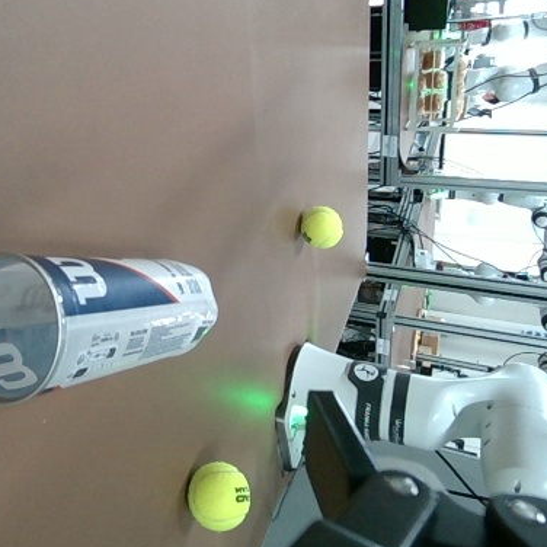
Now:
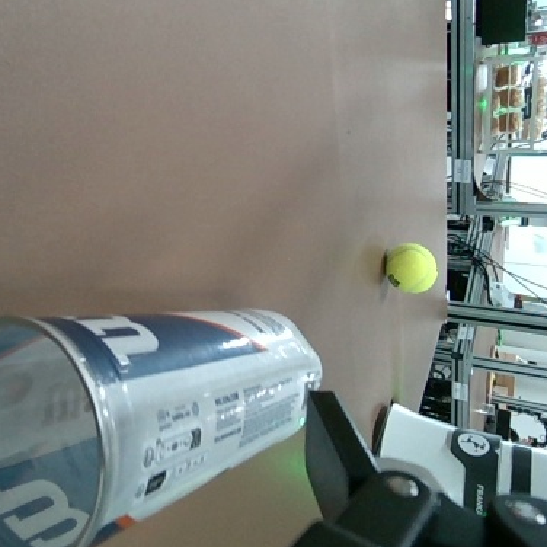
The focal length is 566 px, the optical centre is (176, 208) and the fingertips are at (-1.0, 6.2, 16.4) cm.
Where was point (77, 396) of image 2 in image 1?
[42, 301]
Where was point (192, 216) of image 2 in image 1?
[129, 178]
